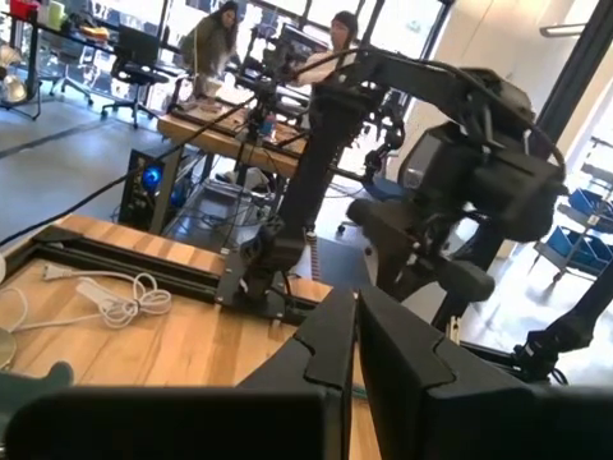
pixel [499, 214] camera distance: 365 mm
est. distance pixel [231, 230] to pixel [87, 285]: 1932 mm
spatial distance pixel [499, 214] to pixel [540, 359]: 602 mm
viewer distance to pixel [87, 285]: 637 mm
pixel [36, 339] distance from viewpoint: 536 mm
larger camera distance pixel [540, 359] or pixel [123, 215]: pixel [123, 215]
pixel [115, 206] depth (from camera): 2657 mm
camera range to pixel [231, 230]: 2563 mm
